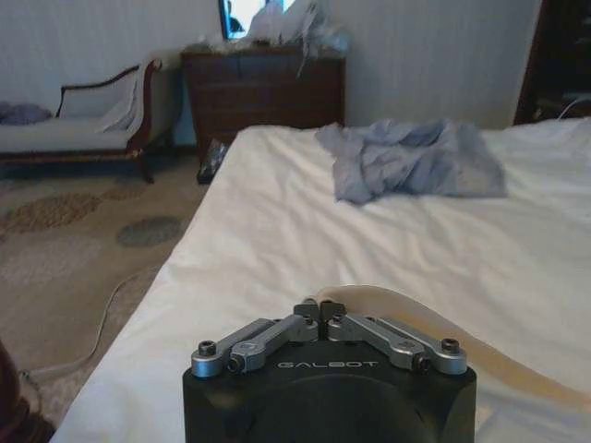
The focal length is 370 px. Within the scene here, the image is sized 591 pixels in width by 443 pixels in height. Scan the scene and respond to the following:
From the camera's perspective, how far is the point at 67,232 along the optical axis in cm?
207.8

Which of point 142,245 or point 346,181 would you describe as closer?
point 346,181

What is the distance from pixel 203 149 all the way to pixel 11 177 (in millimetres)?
1609

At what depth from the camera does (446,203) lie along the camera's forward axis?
2.570ft

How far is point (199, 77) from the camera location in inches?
102.70

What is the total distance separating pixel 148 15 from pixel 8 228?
1.897 m

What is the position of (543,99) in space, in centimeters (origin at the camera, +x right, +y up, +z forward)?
(139.4, 72.0, 205.0)

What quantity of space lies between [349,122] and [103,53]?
6.972 feet

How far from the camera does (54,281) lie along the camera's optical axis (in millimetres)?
1652

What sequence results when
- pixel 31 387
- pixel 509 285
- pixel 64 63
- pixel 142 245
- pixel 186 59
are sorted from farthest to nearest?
pixel 64 63 > pixel 186 59 > pixel 142 245 > pixel 31 387 > pixel 509 285

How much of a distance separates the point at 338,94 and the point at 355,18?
2.417 feet

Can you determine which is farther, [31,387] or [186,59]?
[186,59]

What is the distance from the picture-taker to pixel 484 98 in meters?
3.154

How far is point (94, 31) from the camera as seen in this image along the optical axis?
2895 millimetres

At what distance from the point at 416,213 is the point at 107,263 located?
1.574m

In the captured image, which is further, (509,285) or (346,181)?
(346,181)

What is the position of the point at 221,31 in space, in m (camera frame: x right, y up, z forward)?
(-0.606, 1.539, 2.866)

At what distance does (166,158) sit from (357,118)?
1.742 metres

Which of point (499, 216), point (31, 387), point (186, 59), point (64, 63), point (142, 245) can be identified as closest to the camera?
point (499, 216)

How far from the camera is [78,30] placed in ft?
9.486

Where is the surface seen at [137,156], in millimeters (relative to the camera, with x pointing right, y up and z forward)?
(-1158, 502, 2617)

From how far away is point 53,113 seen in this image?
124.69 inches

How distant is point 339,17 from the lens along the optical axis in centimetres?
287.0
